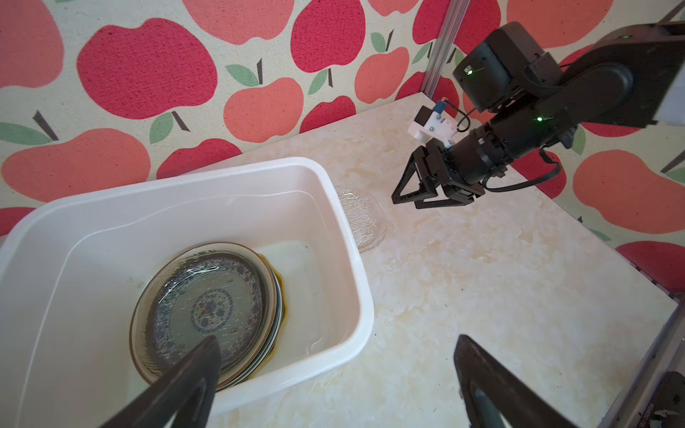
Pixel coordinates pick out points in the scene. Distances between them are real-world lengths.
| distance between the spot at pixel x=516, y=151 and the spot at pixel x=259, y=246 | 401 millimeters. |
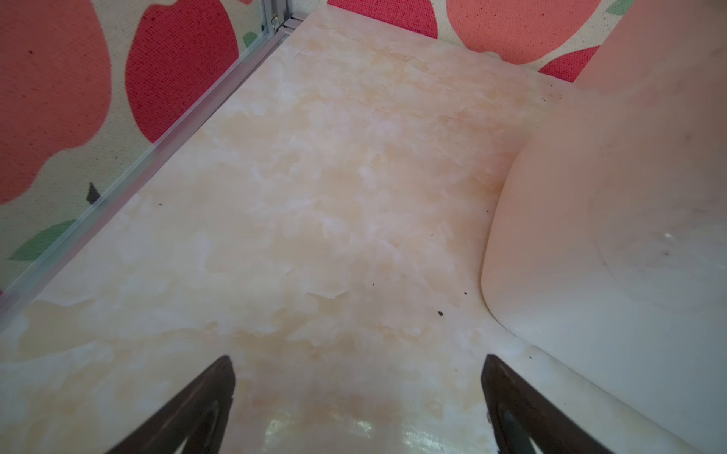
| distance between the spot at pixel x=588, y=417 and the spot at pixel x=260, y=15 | 558 millimeters. |
